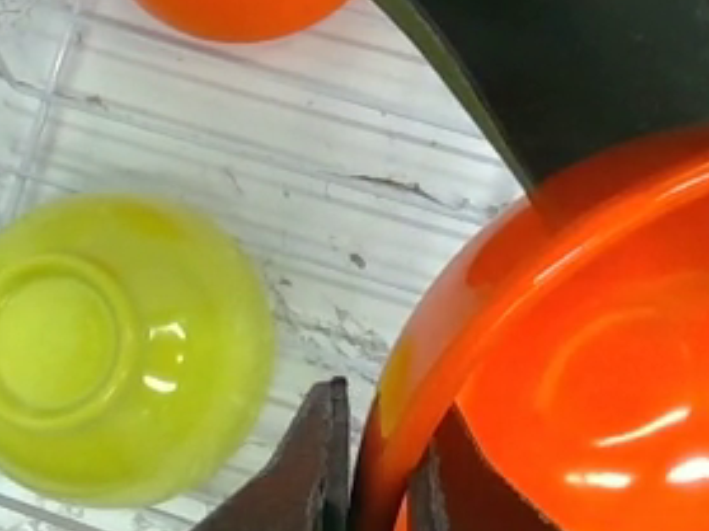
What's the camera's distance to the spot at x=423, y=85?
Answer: 14.8 in or so.
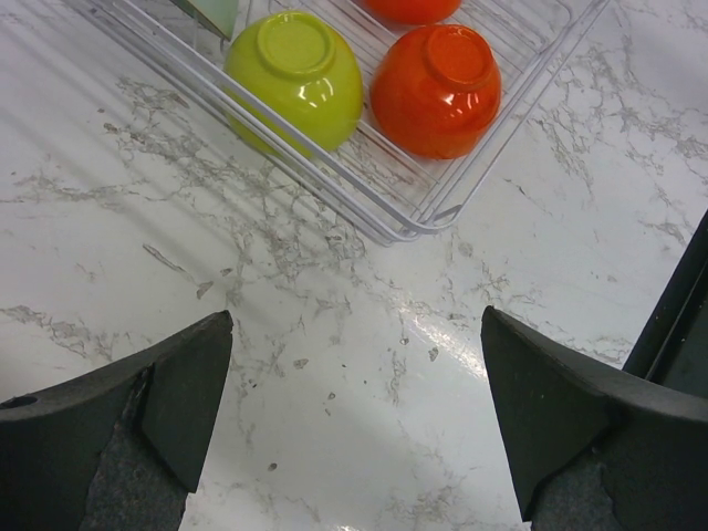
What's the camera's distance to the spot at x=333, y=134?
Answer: 12.8 in or so.
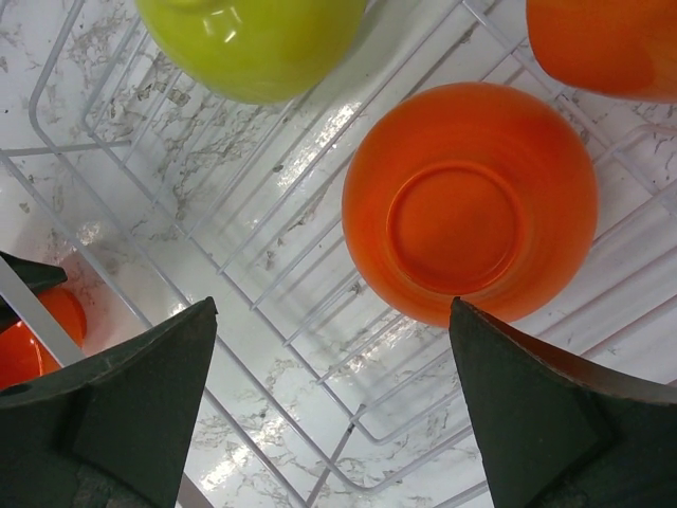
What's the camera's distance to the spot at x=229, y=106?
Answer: 9.8 in or so.
